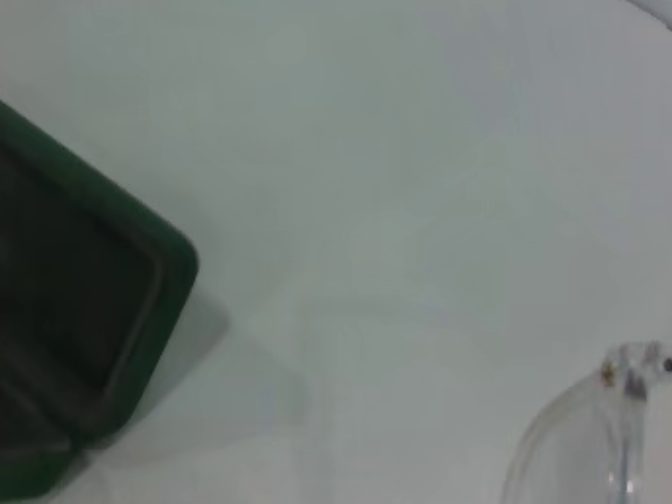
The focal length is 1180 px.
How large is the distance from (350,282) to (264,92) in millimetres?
93

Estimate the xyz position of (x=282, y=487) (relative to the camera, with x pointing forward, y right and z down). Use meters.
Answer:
(0.321, -0.015, 0.064)

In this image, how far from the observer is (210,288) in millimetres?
365

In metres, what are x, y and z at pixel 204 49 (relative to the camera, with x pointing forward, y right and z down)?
(0.441, -0.049, -0.076)

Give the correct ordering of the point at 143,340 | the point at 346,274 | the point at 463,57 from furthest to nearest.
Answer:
the point at 463,57 > the point at 346,274 > the point at 143,340

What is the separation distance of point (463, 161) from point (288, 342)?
0.103 meters

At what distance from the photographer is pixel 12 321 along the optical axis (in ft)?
1.065

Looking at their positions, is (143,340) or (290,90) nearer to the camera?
(143,340)

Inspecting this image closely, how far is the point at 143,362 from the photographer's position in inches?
12.32

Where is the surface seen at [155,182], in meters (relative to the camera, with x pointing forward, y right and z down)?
(0.392, -0.060, -0.023)

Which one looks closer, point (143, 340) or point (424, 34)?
point (143, 340)

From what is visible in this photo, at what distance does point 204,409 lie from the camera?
1.101ft

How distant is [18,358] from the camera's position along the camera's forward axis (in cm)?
32.1

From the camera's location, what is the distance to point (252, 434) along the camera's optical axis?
33.1 centimetres

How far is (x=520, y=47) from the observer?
46.0 cm

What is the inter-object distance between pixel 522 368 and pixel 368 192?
0.271 ft

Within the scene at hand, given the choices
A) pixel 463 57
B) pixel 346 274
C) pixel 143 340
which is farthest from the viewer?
pixel 463 57

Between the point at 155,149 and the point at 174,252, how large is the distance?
10.8 cm

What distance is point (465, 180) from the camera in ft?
1.338

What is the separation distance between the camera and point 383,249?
1.257 feet

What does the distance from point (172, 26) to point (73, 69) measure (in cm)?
4.5

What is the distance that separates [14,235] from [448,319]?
133 mm

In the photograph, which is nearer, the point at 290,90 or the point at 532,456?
the point at 532,456
